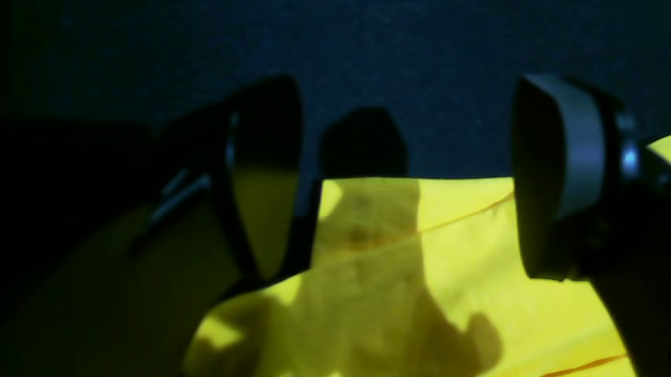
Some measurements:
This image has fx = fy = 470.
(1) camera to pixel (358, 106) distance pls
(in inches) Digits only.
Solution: 7.0
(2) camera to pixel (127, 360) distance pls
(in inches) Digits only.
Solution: 2.8
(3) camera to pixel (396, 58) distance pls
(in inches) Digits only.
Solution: 7.2
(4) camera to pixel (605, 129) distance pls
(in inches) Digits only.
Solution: 2.7
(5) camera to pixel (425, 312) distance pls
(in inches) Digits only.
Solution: 6.2
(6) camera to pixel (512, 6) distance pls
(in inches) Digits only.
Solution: 7.7
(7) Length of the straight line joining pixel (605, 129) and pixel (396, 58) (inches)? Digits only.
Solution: 4.9
